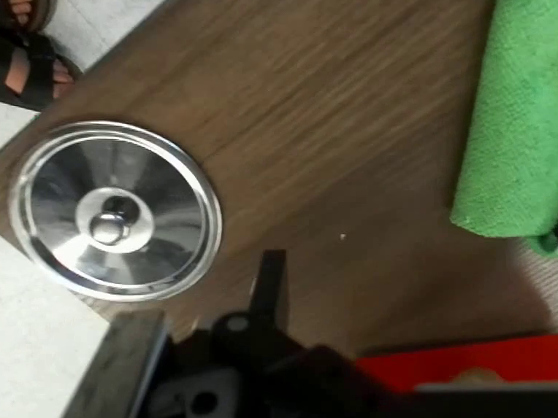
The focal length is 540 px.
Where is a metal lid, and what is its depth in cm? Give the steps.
Position in the image: (115, 209)
Opposite edges: (22, 166), (212, 261)
Size in the image = sqrt((212 - 22)^2 + (261 - 166)^2) = 212 px
True size ≈ 9.6 cm
Distance from the camera = focal length * true size / size in the image = 540 * 9.6 / 212 = 24.5 cm
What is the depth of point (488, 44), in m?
0.21
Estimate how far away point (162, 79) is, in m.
0.23
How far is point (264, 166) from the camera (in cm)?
25.0
